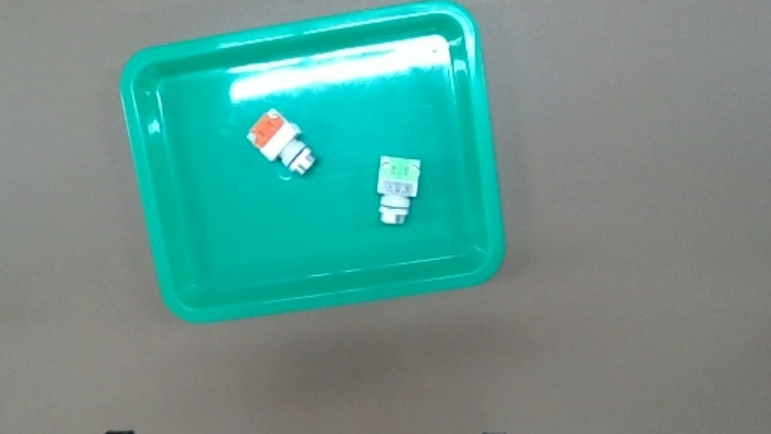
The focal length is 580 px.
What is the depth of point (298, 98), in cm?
55.7
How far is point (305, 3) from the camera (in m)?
0.545
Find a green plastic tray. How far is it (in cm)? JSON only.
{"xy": [250, 236], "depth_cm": 57.7}
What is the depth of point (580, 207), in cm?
56.0
